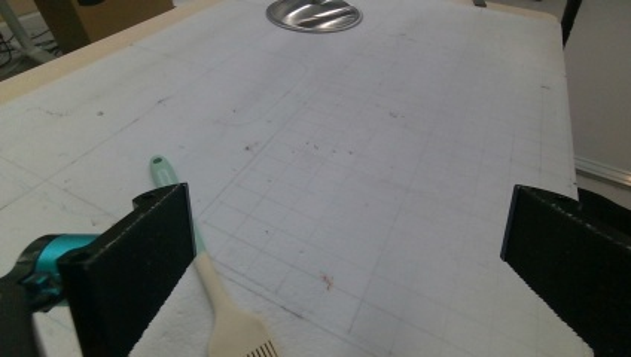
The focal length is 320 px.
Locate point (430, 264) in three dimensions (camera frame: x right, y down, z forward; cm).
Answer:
(7.5, 5.6, 20.9)

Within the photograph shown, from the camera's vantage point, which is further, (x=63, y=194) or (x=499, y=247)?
(x=63, y=194)

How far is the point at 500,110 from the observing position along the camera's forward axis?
0.333m

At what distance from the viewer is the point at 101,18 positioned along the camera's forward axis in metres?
1.407

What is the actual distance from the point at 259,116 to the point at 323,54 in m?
0.149

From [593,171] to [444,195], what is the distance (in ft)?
4.201

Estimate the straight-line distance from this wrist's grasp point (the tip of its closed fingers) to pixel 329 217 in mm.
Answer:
120

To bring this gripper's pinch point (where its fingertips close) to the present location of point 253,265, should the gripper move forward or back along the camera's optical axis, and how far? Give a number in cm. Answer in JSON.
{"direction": "forward", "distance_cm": 9.1}

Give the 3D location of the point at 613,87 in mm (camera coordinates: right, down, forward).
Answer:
(1291, -397, 1391)

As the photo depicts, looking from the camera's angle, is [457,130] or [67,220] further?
[457,130]

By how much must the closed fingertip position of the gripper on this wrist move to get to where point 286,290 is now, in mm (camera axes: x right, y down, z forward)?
(-27, 60, 80)

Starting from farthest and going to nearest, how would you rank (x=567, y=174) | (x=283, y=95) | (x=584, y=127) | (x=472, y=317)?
(x=584, y=127)
(x=283, y=95)
(x=567, y=174)
(x=472, y=317)

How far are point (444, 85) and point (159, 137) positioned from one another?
302mm

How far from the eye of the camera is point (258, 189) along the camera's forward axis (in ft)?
0.815

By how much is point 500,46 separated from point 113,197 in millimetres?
494

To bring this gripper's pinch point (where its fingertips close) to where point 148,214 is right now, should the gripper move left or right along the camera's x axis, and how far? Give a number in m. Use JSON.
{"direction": "left", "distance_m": 0.049}

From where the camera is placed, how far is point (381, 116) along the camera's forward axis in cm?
31.9

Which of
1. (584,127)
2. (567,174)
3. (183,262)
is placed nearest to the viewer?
(183,262)

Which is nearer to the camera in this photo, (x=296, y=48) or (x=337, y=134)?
(x=337, y=134)

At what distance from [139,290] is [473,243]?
21.1 centimetres

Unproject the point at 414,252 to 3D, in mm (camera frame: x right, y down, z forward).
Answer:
(66, 49, 214)

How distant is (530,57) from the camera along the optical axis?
423 mm

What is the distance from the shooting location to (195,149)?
277 millimetres

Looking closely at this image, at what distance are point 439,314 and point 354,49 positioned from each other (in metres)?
0.338

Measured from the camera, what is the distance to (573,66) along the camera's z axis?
144.4cm

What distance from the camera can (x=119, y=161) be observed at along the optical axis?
26.4cm

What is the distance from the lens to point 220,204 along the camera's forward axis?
0.237 m
